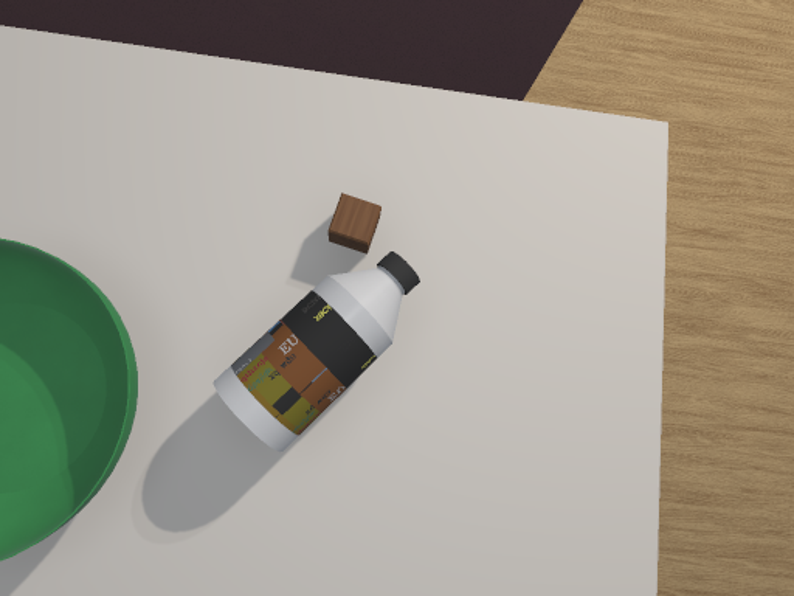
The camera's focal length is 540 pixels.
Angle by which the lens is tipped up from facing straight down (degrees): 10°
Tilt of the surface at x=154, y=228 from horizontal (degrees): 0°
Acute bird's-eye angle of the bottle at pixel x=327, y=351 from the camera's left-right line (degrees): 45°
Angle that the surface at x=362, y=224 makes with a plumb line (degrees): 90°
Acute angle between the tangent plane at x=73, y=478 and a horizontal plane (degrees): 33°
